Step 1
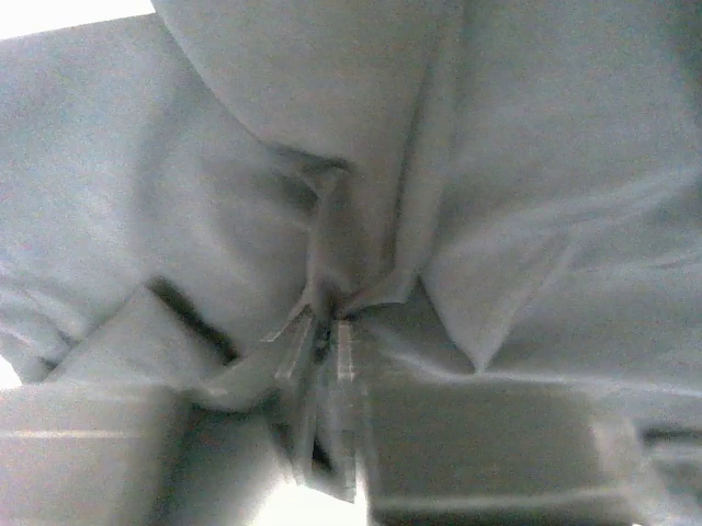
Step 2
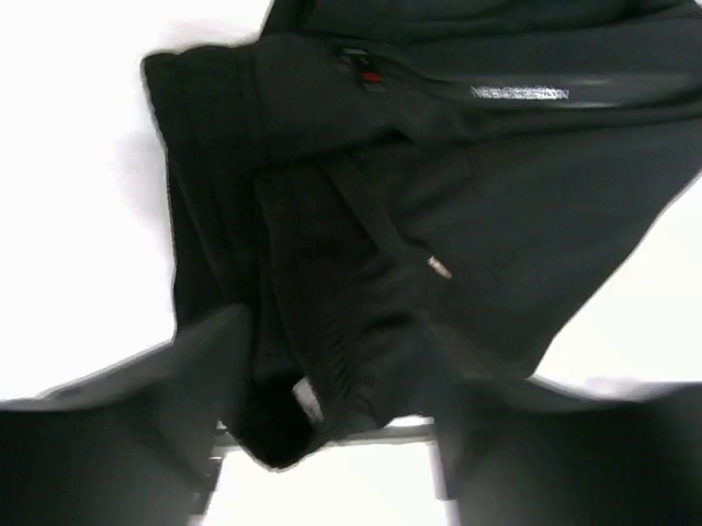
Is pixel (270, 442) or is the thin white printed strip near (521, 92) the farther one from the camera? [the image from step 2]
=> pixel (270, 442)
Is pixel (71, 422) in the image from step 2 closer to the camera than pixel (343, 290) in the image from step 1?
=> yes
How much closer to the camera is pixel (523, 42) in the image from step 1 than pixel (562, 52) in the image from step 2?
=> 2.6 inches
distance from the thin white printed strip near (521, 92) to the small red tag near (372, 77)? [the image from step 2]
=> approx. 2.6 inches
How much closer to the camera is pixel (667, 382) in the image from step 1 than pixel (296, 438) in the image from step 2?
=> 2.7 inches
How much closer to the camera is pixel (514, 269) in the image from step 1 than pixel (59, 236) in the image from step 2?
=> 1.9 inches
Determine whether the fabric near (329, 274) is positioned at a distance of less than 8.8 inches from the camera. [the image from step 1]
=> yes
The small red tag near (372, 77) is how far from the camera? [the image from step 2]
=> approx. 6.5 inches
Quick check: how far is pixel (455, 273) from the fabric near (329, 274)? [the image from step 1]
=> approx. 1.7 inches
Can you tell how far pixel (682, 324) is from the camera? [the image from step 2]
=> approx. 15.2 inches
